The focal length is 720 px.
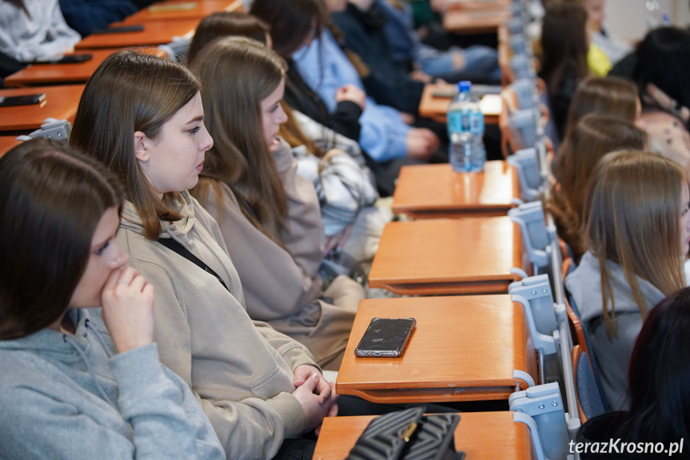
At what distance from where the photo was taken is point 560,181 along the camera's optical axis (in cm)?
271

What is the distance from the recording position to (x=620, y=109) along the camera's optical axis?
311 cm

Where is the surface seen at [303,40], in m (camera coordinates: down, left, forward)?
(-0.78, 0.17, 2.96)

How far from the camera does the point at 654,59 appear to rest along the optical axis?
3.90m

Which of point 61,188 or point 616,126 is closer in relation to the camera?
point 61,188

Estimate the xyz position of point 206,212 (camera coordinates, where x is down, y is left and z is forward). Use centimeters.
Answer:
(-4, 34, 176)

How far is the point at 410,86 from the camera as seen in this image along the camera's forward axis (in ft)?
14.7

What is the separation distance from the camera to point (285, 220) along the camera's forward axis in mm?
2143

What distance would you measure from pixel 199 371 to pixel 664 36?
343 cm

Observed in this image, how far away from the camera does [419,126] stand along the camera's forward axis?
4250 mm

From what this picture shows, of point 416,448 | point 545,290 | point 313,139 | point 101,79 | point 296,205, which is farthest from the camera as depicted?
point 313,139

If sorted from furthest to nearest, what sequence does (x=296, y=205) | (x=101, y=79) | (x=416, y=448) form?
(x=296, y=205), (x=101, y=79), (x=416, y=448)

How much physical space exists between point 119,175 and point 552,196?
174cm

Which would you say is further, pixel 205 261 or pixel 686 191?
pixel 686 191

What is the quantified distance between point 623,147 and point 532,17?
449 cm

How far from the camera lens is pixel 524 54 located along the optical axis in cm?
463

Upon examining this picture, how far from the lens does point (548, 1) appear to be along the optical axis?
5.41m

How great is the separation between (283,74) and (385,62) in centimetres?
253

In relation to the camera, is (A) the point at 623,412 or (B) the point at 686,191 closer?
(A) the point at 623,412

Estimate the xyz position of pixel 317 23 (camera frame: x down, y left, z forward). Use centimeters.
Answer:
(-86, 11, 300)

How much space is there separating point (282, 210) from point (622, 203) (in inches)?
37.3

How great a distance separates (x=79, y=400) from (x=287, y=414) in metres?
0.54

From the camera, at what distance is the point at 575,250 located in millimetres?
2434
